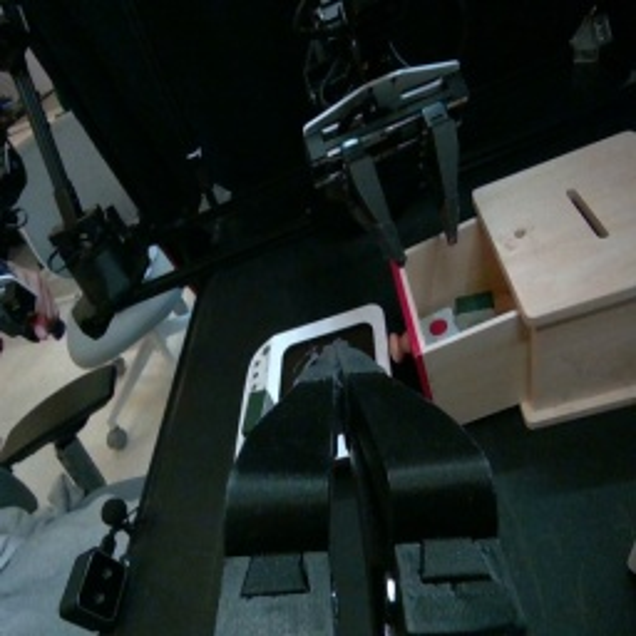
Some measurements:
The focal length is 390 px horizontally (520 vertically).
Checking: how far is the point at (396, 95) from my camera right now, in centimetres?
33
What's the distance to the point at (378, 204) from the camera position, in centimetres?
32
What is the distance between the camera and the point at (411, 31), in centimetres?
70
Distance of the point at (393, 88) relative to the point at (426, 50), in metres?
0.47
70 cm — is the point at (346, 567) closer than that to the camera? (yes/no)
Yes.
